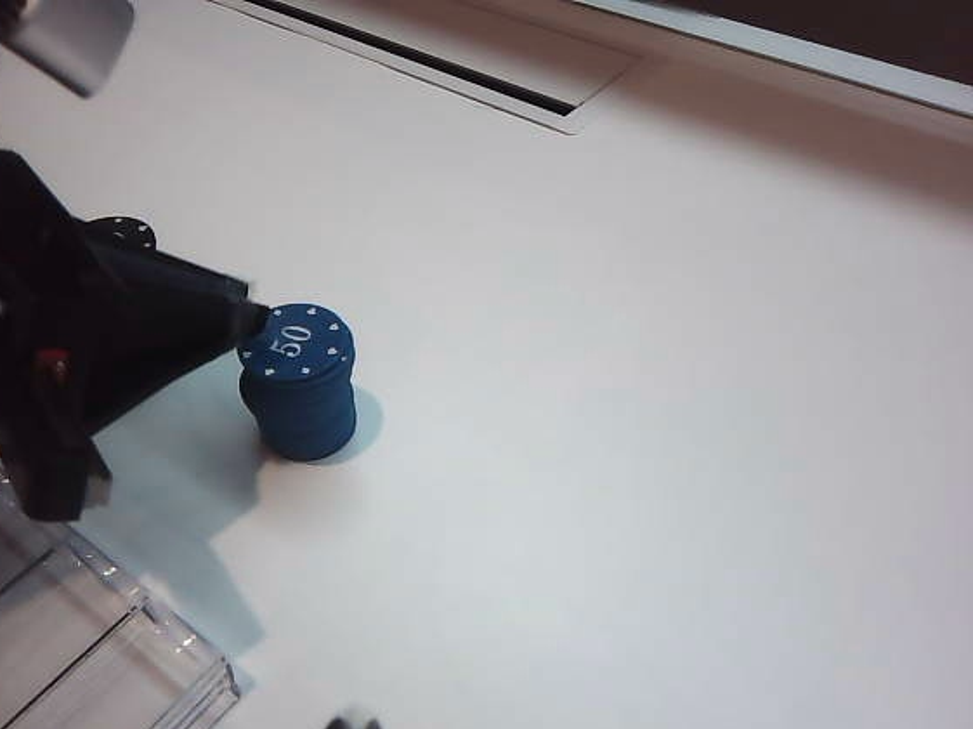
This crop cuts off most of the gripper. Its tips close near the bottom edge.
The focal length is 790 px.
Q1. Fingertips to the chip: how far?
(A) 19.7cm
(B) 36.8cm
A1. A

